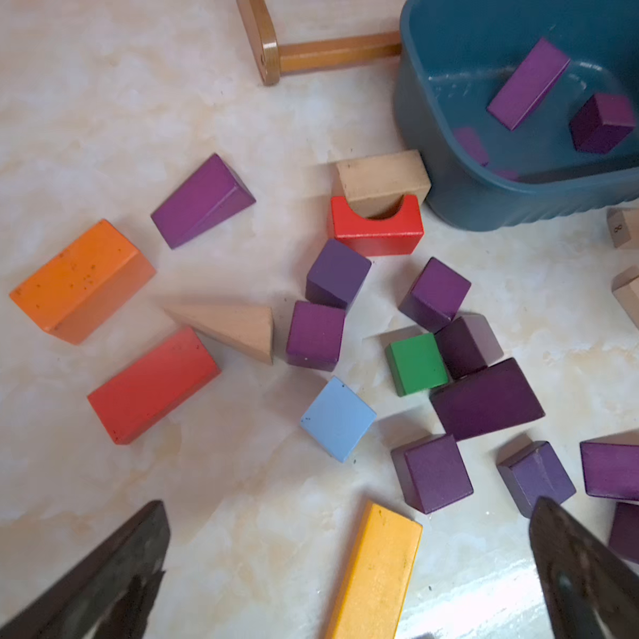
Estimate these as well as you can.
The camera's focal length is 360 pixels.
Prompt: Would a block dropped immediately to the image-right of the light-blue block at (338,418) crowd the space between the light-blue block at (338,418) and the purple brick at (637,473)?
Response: yes

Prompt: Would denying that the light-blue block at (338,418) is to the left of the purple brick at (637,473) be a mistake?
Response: yes

